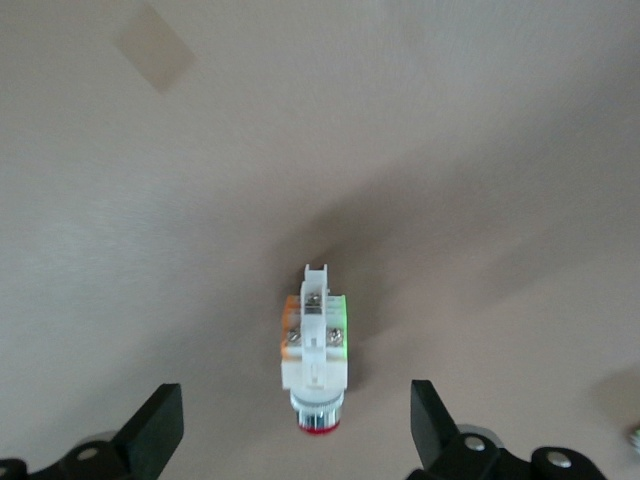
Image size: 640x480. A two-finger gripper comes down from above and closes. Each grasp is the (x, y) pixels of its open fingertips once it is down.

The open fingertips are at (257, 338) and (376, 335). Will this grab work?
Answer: Yes

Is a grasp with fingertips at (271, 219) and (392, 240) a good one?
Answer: No

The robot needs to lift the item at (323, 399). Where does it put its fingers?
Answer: [[266, 341], [366, 342]]

